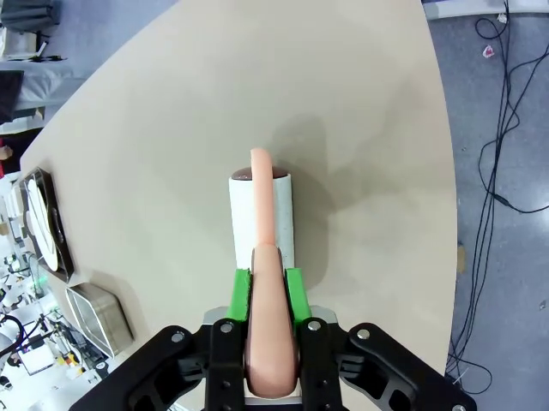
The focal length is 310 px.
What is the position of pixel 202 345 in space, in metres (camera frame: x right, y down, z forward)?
(-0.026, 0.048, 0.101)

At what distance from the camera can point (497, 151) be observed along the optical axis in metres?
0.77

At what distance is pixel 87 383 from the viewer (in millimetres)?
775

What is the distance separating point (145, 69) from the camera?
0.31 meters

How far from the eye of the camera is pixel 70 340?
1633 millimetres

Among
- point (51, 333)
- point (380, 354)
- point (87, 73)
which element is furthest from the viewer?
point (51, 333)

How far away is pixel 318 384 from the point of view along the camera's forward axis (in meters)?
0.08

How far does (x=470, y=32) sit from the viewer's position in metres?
0.69

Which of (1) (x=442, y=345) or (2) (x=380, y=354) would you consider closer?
(2) (x=380, y=354)

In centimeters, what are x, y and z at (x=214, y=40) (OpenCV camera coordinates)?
(-5.6, -15.3, 24.7)

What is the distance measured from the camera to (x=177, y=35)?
270mm

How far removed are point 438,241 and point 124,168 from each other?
369 mm

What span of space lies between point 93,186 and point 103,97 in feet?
0.50

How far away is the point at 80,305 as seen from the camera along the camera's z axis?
0.57m

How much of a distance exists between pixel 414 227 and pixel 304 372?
0.481 feet

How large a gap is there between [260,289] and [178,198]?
225mm

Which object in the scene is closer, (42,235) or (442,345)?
(442,345)

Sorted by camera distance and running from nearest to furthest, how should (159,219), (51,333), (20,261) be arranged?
(159,219) < (51,333) < (20,261)

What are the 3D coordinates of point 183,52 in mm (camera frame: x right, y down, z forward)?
(-93, -156, 270)

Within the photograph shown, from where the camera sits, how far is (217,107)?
0.26 meters

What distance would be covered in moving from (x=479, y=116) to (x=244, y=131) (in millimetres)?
849

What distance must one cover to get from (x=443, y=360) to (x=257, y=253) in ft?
0.60

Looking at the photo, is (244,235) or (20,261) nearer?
(244,235)
